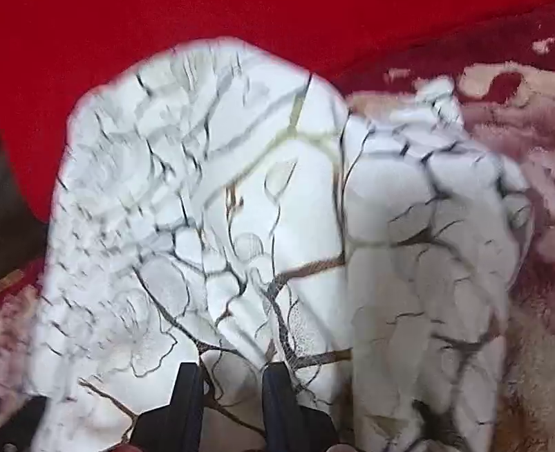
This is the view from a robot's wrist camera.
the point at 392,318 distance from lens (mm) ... 104
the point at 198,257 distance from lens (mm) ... 163
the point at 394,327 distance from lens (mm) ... 102
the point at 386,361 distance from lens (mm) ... 100
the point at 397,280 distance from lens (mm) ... 108
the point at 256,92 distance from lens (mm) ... 154
